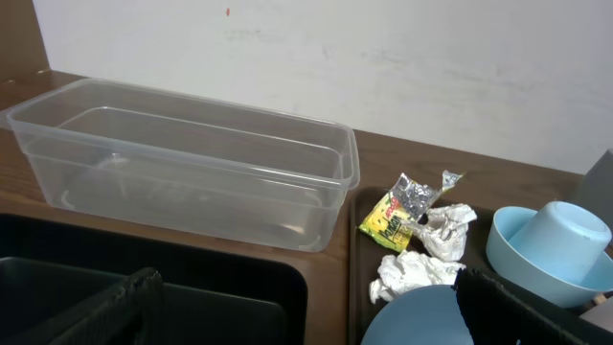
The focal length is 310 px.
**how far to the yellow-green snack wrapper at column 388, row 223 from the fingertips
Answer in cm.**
30.3 cm

